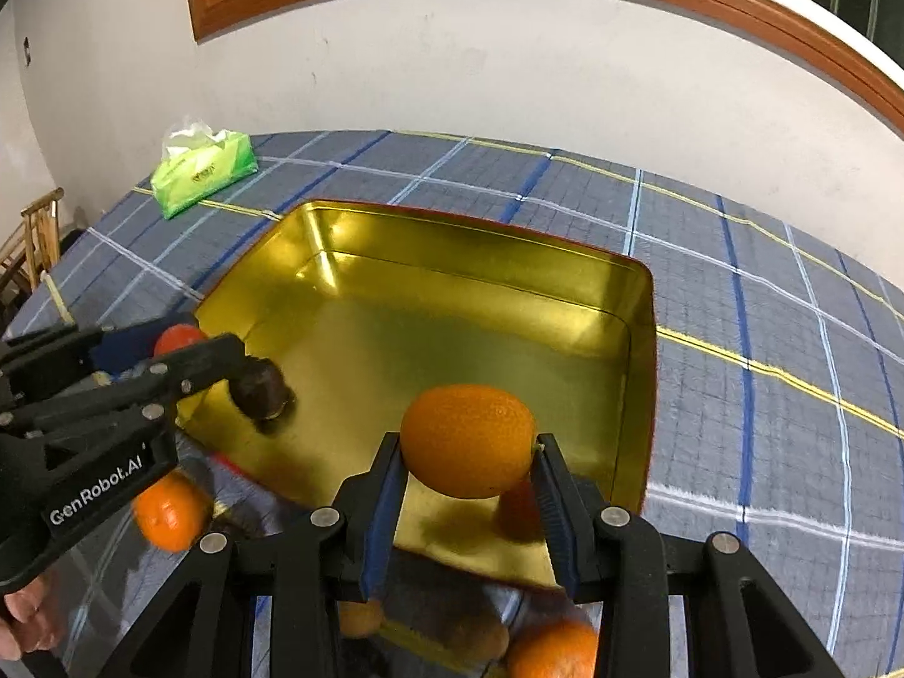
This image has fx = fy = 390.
Estimate the distance that separates the orange at pixel <469, 441> and the dark round fruit at pixel <261, 394>.
Approximately 13.3 centimetres
What's the grasp width for the orange at pixel <469, 441>?
Approximately 3.9 centimetres
What depth would a depth sensor at the camera report for the dark round fruit at pixel <261, 394>?
Approximately 17.9 centimetres
